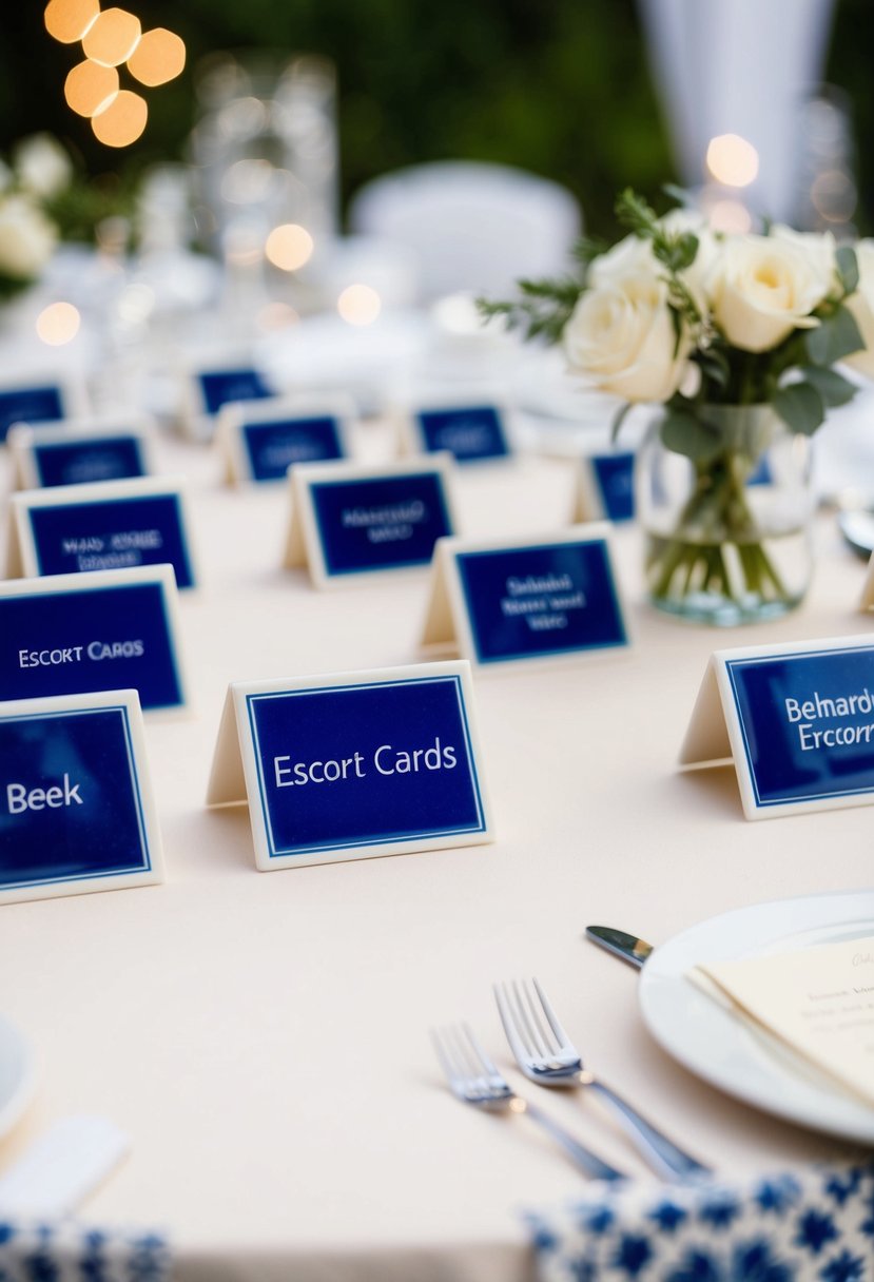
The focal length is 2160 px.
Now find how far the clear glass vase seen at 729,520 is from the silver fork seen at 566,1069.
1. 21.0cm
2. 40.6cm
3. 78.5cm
2. 40.6cm
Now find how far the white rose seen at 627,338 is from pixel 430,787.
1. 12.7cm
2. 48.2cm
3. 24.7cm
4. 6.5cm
3. 24.7cm
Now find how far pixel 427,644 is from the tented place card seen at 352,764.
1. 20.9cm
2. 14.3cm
1. 20.9cm
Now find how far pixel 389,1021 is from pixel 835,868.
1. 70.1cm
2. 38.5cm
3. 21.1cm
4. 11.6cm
3. 21.1cm
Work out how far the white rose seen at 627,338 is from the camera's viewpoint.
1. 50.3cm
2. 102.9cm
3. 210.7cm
2. 102.9cm
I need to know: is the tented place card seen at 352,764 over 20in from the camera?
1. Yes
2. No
1. Yes
